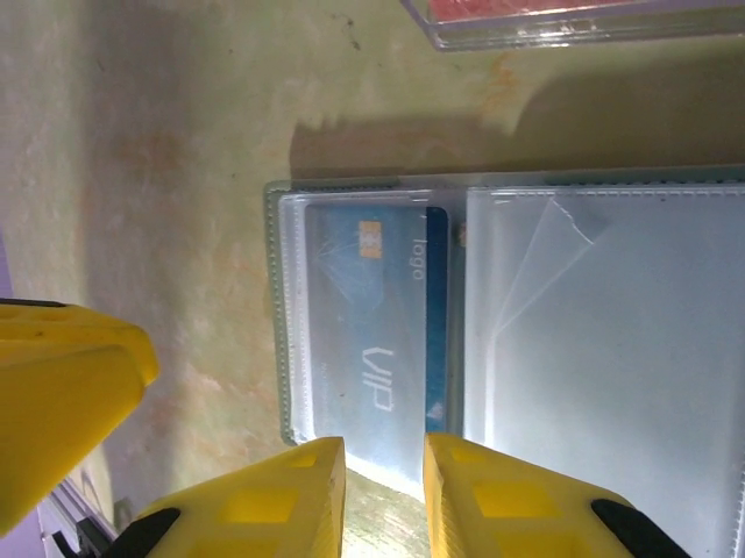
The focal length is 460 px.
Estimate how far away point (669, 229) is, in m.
0.087
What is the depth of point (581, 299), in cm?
9.9
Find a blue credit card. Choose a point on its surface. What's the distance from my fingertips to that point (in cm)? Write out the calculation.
Where the fingertips would meet: at (384, 457), depth: about 9.3 cm
Blue credit card: at (376, 256), depth: about 13.5 cm
Forward = object depth - fingertip depth = 13.5 - 9.3 = 4.2 cm
Right of the fingertips: about -0.2 cm
Down from the fingertips: about -4.3 cm
Total distance = sqrt(forward^2 + right^2 + down^2) = sqrt(4.2^2 + (-0.2)^2 + (-4.3)^2) = 6.0 cm
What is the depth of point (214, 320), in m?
0.218
